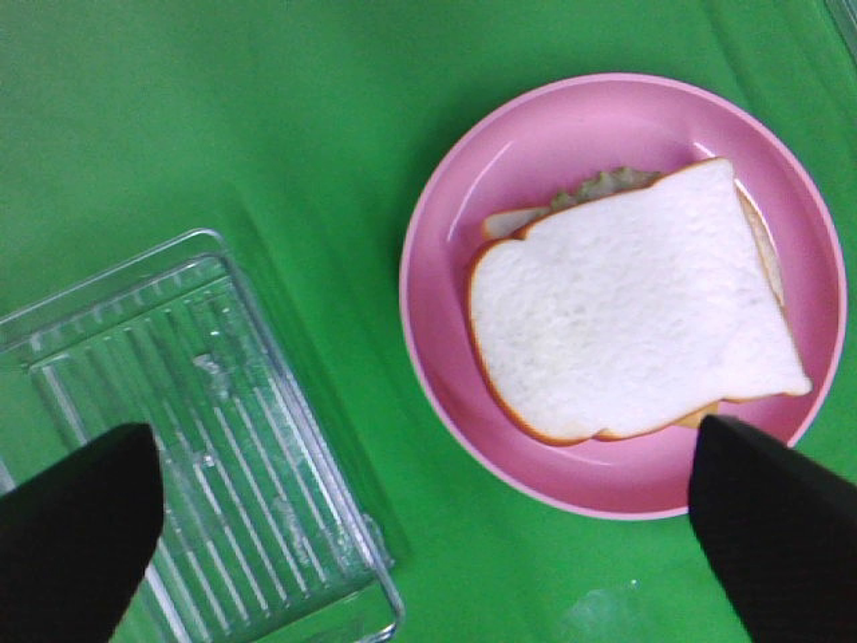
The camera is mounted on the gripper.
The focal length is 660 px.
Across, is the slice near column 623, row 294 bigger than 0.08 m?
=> Yes
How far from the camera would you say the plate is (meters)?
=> 0.329 m or so.
